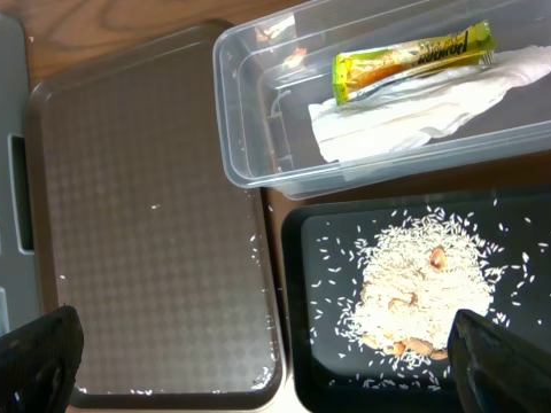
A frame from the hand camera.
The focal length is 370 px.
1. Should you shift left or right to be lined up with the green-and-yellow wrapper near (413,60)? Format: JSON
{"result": "right"}
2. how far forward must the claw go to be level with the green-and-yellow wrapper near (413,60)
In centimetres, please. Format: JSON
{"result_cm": 27.0}
